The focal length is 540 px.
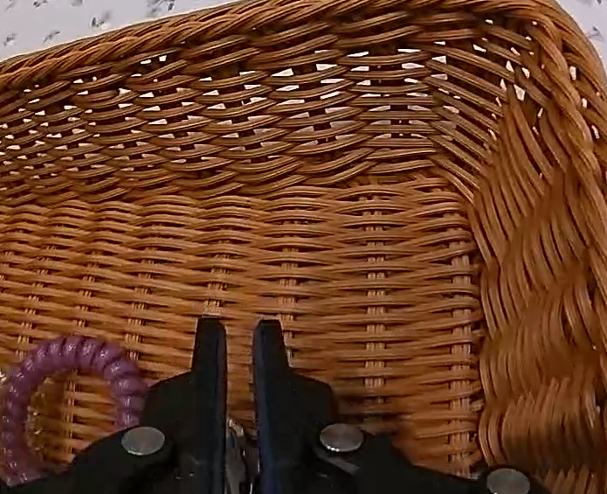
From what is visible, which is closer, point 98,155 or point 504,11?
point 504,11

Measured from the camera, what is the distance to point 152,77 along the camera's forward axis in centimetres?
15.9

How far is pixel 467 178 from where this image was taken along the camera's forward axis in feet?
0.522

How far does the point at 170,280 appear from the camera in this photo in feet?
0.576

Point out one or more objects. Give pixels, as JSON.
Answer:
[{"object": "purple spiral hair tie", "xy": [73, 403]}]

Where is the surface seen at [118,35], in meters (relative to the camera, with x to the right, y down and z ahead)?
(-0.059, -0.068, 0.155)

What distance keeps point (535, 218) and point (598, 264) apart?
0.033 meters

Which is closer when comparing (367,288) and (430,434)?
(430,434)

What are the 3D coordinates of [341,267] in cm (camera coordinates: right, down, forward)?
(1.1, 0.6, 16.2)

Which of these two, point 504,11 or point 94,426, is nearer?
point 504,11

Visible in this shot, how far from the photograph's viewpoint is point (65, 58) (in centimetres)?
15.7

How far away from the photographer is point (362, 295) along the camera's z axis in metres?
0.158

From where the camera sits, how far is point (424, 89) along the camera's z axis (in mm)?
150

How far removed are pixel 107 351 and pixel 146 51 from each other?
0.095 metres

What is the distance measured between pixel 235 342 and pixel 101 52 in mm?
101

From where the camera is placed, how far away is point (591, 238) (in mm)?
97

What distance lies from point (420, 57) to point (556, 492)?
11.6 cm

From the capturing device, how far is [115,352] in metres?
0.159
